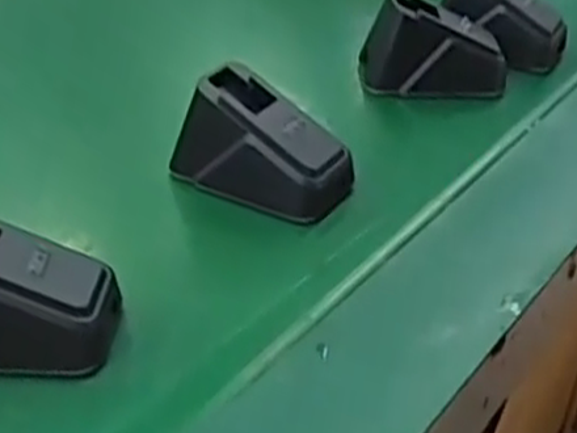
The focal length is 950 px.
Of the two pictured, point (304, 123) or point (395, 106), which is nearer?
point (304, 123)

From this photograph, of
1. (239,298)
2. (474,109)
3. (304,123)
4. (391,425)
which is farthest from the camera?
(474,109)

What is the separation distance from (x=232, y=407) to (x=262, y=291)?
0.175ft

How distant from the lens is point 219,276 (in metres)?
0.337

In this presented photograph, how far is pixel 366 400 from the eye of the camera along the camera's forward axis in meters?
0.288

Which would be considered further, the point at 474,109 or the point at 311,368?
the point at 474,109

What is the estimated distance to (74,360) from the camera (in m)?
0.296

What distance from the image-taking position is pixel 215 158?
377mm

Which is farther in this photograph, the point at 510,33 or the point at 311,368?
the point at 510,33

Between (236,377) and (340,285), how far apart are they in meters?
0.057

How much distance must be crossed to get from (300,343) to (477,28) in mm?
229

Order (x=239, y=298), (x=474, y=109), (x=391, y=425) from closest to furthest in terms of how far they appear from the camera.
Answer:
(x=391, y=425), (x=239, y=298), (x=474, y=109)

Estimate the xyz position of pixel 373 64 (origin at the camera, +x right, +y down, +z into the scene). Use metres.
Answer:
(0.044, -0.078, 0.489)

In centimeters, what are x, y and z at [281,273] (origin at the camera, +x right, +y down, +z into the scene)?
(-0.3, 2.0, 33.9)

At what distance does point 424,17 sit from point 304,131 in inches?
4.54

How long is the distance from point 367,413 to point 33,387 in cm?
10.2

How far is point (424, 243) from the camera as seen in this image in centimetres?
36.1

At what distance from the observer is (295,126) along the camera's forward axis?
373 mm

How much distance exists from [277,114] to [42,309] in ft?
0.430

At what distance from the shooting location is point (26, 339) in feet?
0.960

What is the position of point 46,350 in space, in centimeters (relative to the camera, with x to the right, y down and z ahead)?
(-7.4, 4.1, 29.5)

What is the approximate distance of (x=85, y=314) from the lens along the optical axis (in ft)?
0.966

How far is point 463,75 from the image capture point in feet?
1.476
